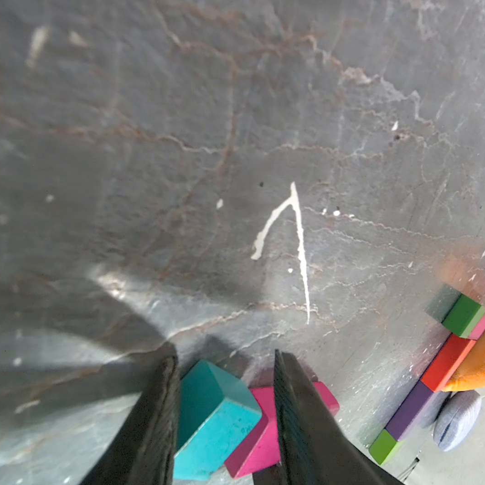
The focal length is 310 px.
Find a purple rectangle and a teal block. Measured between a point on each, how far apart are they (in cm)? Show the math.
Purple rectangle: pixel (411, 410), depth ≈ 30.1 cm
Teal block: pixel (219, 411), depth ≈ 8.9 cm
Difference across the image ≈ 22.7 cm
Depth difference = 30.1 − 8.9 = 21.2 cm
Total distance = √(difference across the image² + depth difference²) = √(22.7² + 21.2²) = 31.1 cm
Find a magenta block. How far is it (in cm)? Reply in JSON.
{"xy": [256, 455], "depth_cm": 11.6}
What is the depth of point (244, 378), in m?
0.121
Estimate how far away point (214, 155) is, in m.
0.070
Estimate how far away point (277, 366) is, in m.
0.091
